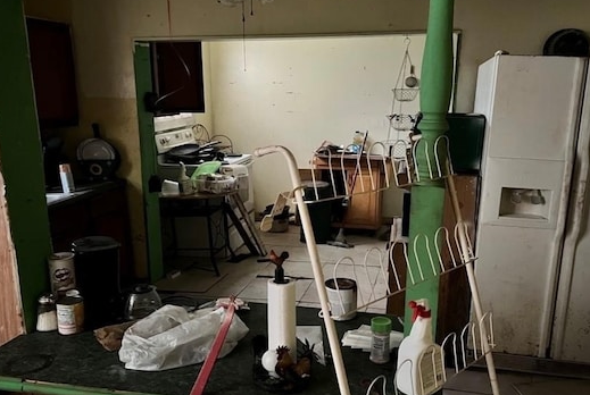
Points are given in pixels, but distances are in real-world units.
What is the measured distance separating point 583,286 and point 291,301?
6.46 feet

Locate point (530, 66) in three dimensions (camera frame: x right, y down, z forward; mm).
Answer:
(1241, -692, 2353)

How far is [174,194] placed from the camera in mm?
4044

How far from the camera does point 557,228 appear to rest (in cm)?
246

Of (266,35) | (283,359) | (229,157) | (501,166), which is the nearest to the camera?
(283,359)

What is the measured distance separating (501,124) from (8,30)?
89.2 inches

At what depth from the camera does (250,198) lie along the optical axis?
5254 mm

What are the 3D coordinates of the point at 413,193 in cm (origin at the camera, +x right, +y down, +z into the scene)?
(37, -1, 141)

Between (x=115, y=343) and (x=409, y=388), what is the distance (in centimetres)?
97

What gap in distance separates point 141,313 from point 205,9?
235 centimetres

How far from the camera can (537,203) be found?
254 cm

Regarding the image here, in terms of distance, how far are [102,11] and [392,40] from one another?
3.08 metres

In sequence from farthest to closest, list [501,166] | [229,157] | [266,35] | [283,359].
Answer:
[229,157] > [266,35] > [501,166] > [283,359]

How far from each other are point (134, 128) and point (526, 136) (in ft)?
9.32

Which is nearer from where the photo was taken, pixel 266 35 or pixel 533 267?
pixel 533 267

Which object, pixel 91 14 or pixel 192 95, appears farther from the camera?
pixel 192 95

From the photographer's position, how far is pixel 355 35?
3.11m

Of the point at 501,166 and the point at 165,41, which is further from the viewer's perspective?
the point at 165,41

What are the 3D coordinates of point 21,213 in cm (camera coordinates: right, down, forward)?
(-98, 6, 172)

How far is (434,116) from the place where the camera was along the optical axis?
135 cm

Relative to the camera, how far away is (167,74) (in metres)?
4.04

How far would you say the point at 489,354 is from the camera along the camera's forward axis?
4.56 ft

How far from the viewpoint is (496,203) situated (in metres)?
2.52
